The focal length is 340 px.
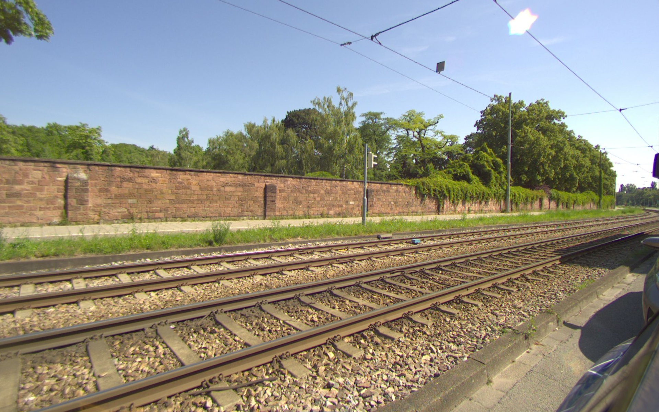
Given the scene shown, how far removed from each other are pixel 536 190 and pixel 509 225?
1039 inches

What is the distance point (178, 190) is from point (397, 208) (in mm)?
13704

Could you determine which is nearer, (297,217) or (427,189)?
(297,217)

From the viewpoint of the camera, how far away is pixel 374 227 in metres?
12.7

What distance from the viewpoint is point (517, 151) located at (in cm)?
4727

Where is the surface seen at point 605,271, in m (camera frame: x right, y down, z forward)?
(5.92, 1.41, 7.18)

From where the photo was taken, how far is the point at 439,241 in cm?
1231

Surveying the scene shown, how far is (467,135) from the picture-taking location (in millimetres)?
79049

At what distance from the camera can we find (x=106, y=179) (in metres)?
11.8

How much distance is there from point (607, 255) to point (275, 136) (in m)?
42.5

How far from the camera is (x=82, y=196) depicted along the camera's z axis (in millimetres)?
11311

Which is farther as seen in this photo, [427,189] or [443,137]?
[443,137]

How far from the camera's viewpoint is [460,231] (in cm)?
1576

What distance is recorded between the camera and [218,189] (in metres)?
14.4

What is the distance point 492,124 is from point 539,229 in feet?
137

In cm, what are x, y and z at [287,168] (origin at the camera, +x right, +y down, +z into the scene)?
(-521, -456, 4757)

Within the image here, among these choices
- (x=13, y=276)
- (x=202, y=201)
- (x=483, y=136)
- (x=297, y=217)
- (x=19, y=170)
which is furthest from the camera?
(x=483, y=136)

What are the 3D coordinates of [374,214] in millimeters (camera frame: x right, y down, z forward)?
(3048, 705, 20769)

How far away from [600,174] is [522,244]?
8762 cm

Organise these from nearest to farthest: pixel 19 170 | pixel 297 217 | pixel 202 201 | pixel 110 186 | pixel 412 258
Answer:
pixel 412 258
pixel 19 170
pixel 110 186
pixel 202 201
pixel 297 217

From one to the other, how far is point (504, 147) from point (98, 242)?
50.5 m

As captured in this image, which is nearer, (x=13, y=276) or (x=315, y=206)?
(x=13, y=276)

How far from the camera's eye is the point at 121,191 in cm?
1213
